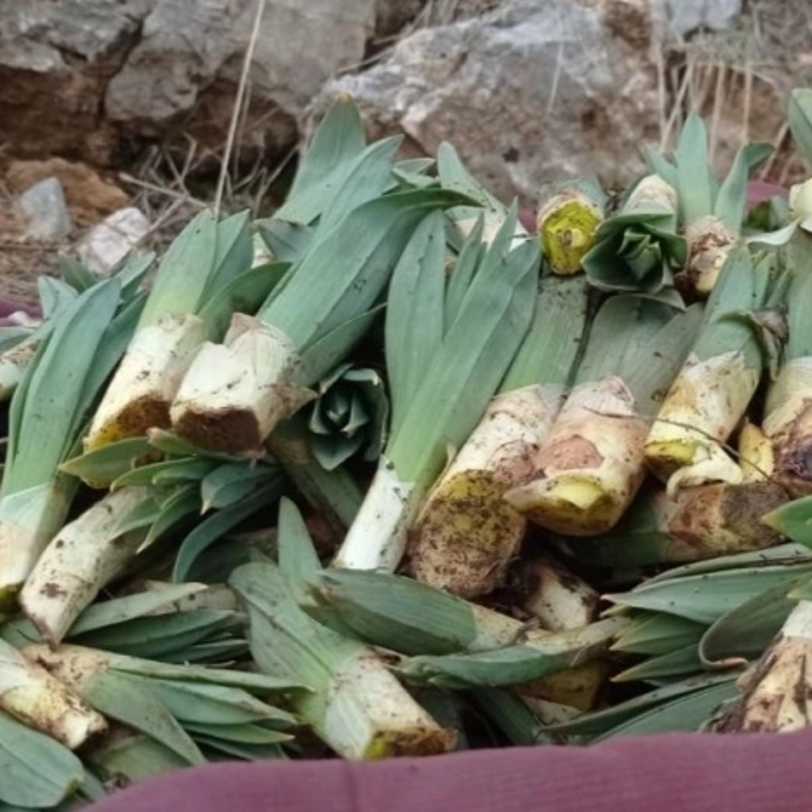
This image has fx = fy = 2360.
Please give distance of the white stalk at (477, 501) from the green leaf at (712, 592).
[A] 3 cm [B] 12 cm [C] 23 cm [D] 6 cm
B
Give me the depth of the green leaf at (712, 592).
[A] 103 cm [B] 224 cm
A
what is distance between point (612, 268) and point (110, 466)
[A] 26 cm [B] 39 cm [C] 18 cm
A
Quick one: depth of the white stalk at (477, 501)?
[A] 65 cm [B] 106 cm [C] 39 cm
B
what depth is point (585, 353) at
[A] 116 cm [B] 53 cm
A
